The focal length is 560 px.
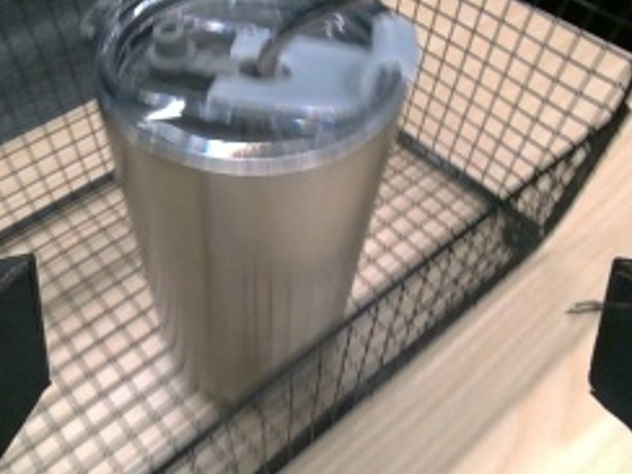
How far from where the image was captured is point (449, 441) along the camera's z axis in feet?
0.903

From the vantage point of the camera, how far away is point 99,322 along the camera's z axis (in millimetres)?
305

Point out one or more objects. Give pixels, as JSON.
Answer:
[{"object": "tumbler", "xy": [252, 234]}]

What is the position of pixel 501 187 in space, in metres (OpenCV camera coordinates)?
(0.122, -0.033, 0.386)

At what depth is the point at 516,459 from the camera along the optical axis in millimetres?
273

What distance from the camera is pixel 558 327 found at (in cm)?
31.8

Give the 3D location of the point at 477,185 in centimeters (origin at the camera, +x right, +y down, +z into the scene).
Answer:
(10.5, -3.4, 37.8)

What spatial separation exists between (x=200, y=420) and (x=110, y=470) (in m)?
0.048

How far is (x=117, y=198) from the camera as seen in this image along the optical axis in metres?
0.362

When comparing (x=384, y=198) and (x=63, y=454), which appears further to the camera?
(x=384, y=198)

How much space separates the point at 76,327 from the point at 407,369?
0.182m

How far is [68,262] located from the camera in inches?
12.88

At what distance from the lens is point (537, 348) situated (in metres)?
0.310

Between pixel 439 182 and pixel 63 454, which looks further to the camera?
pixel 439 182

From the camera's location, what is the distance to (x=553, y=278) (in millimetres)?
338

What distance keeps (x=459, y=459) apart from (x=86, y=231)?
0.817 feet

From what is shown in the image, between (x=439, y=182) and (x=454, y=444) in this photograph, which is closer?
(x=454, y=444)

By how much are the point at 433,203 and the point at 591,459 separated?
168 millimetres
